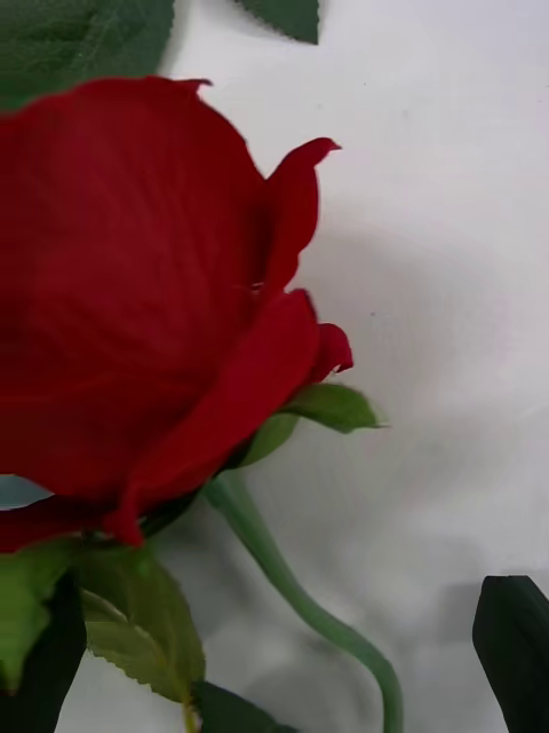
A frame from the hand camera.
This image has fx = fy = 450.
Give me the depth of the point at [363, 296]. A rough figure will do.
The depth is 11 cm.
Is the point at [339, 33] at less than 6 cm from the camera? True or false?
False
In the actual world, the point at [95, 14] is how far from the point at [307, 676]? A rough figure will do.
Approximately 18 cm.
